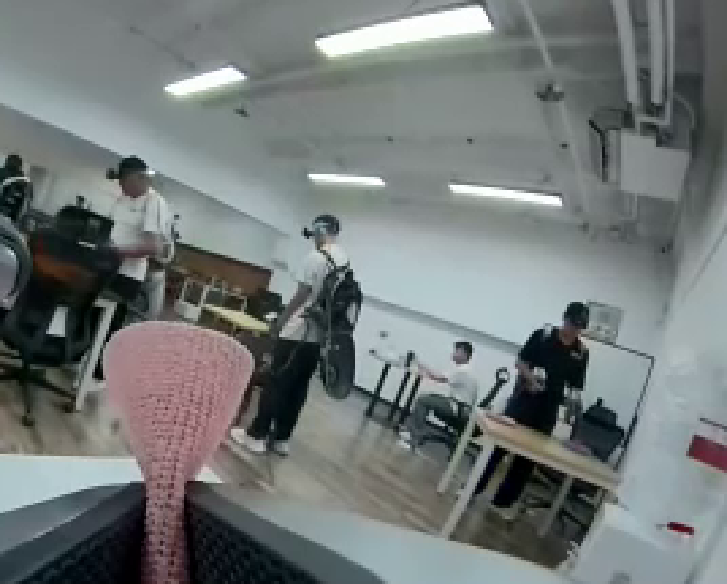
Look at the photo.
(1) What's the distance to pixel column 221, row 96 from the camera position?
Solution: Roughly 188.5 inches.
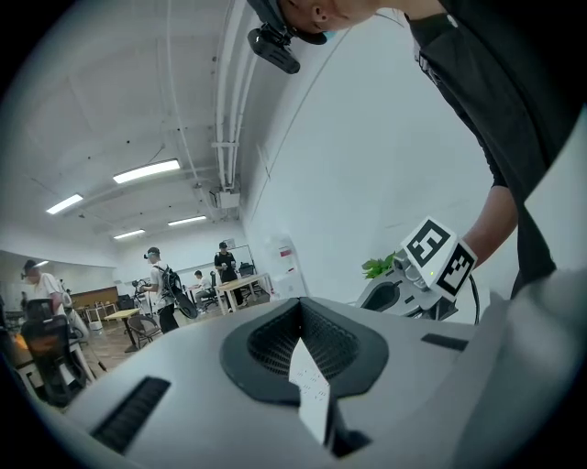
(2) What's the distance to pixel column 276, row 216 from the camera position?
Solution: Roughly 74.9 inches.
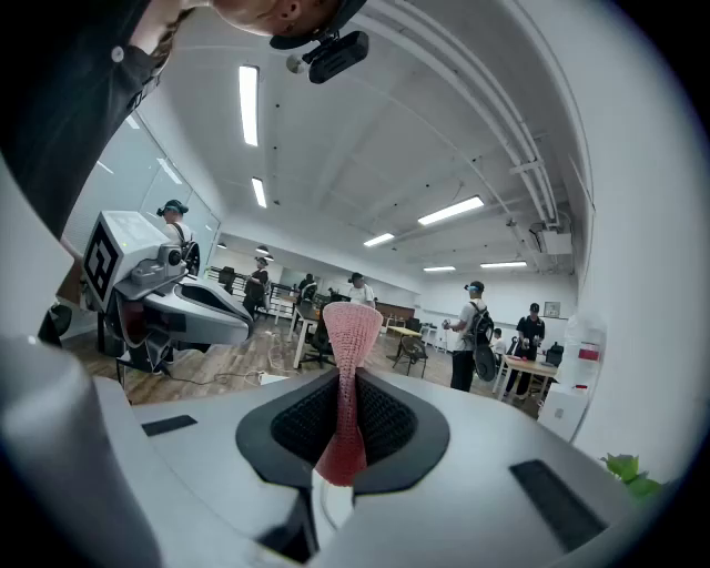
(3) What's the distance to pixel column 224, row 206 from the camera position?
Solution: Roughly 155.7 inches.
